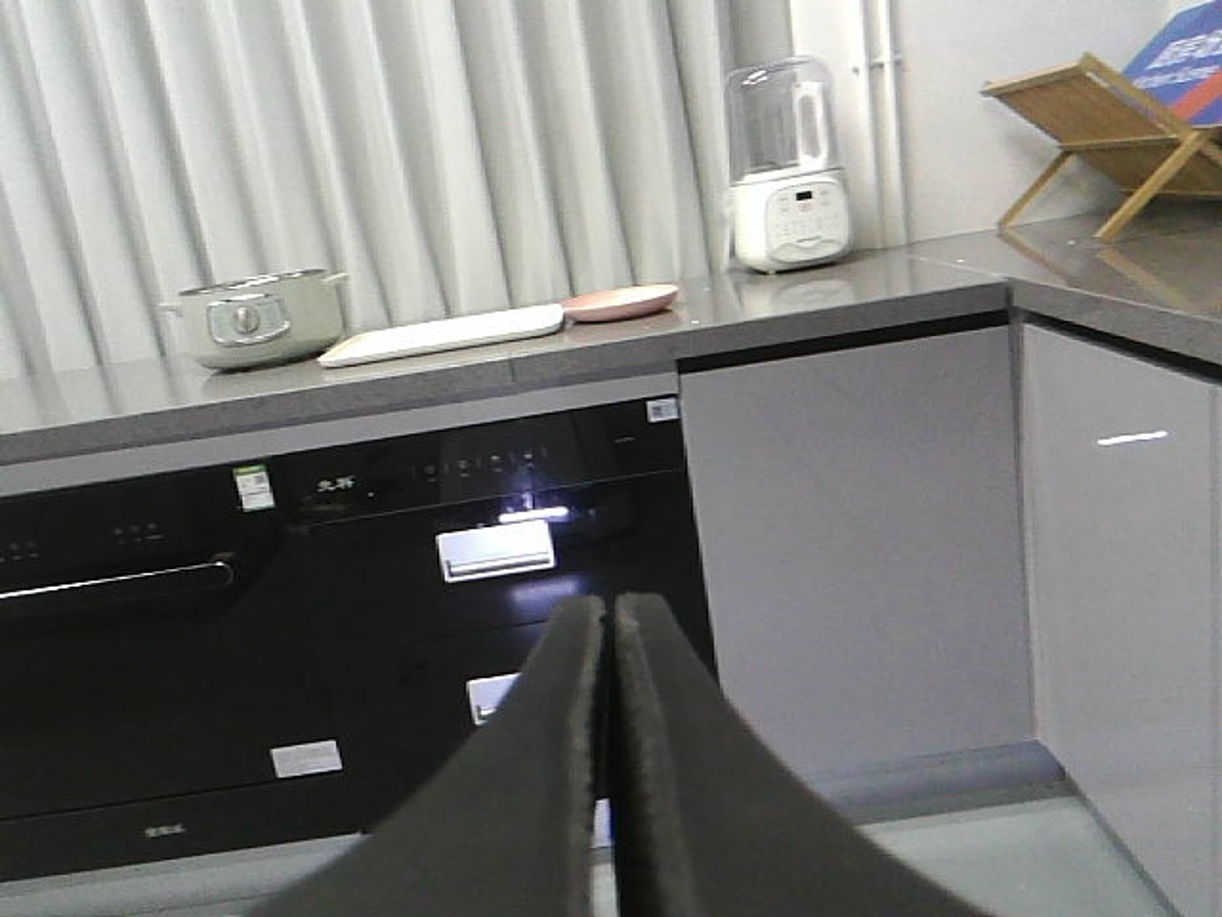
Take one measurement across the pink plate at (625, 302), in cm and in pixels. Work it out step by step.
Real span ≈ 17.7 cm
Edges: (564, 310), (674, 297)
Span in the image = √((674 − 564)² + (310 − 297)²) = 111 px
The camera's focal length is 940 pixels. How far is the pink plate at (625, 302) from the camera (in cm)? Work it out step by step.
Distance from the camera = focal length × real span / span in the image = 940 × 17.7 / 111 = 149.9 cm
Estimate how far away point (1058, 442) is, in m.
1.233
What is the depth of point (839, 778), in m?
1.505
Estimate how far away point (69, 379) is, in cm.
181.2
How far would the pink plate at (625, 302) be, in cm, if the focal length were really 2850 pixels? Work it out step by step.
Distance from the camera = focal length × real span / span in the image = 2850 × 17.7 / 111 = 454.5 cm
